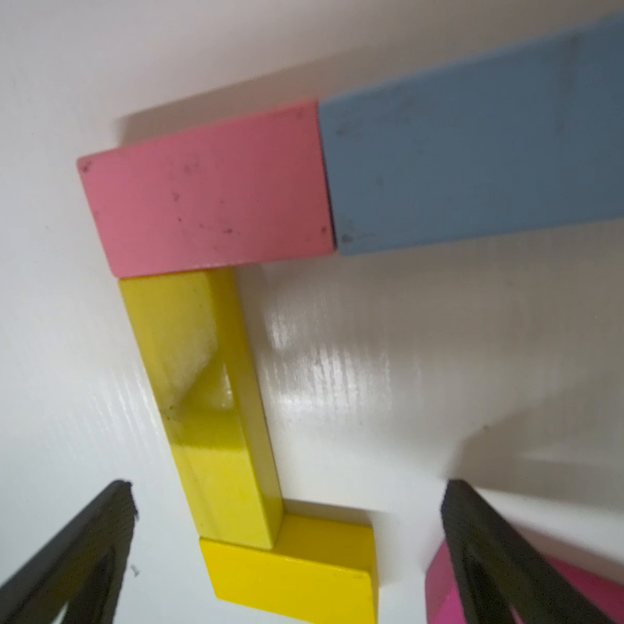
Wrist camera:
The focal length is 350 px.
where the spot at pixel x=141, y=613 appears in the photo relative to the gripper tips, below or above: below
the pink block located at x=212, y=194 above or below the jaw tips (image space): above
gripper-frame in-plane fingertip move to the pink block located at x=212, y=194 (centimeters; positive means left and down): 1.6, -7.4
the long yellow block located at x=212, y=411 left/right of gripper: left
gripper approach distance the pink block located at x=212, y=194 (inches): 0.7
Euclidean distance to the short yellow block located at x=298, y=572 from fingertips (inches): 1.4
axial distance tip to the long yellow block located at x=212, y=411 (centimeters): 1.6
